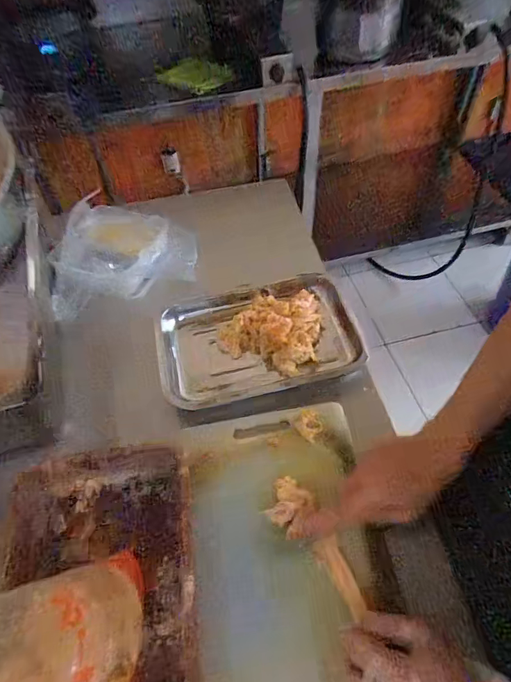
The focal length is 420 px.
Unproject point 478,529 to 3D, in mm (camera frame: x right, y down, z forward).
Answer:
(219, 185, 414)

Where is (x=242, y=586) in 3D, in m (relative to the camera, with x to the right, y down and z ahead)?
(-0.014, 0.264, 0.454)

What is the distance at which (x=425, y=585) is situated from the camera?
0.415m

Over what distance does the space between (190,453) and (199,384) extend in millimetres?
109

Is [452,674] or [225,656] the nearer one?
[452,674]

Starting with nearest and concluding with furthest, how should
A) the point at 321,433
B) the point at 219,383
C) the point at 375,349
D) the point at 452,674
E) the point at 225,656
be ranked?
the point at 452,674, the point at 225,656, the point at 321,433, the point at 219,383, the point at 375,349

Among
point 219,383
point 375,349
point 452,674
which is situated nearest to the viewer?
point 452,674

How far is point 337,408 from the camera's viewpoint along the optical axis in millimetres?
571

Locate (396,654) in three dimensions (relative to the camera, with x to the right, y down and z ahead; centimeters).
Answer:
(12.6, 28.1, 37.8)

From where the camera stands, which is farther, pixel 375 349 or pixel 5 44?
pixel 375 349

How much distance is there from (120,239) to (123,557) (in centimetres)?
55.0

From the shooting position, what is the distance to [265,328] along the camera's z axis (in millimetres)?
642

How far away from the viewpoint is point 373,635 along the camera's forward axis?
1.301ft

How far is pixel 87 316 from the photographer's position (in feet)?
2.390

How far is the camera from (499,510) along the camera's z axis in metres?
0.411

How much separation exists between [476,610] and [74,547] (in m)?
0.431

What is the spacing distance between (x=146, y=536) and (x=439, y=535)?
0.325 m

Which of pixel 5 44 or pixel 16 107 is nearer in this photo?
pixel 5 44

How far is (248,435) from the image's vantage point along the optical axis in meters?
0.561

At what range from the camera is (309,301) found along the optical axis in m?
0.664

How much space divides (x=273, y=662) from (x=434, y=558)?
187mm

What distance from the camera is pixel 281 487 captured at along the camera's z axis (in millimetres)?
513

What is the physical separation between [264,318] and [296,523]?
0.964ft
